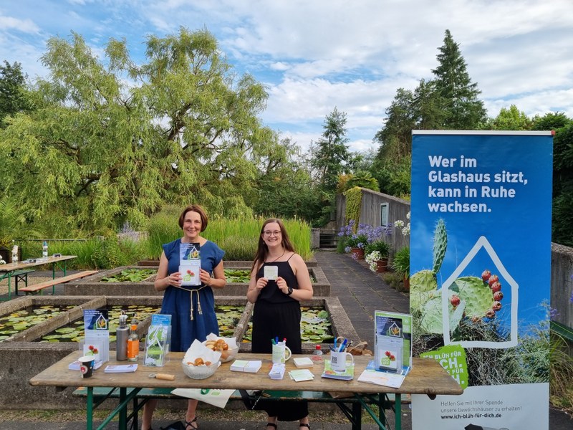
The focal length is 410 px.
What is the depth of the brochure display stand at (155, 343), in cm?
238.3
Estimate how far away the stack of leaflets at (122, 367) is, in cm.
231.2
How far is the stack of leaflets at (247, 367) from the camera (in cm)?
239.5
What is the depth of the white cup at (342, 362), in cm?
227.5
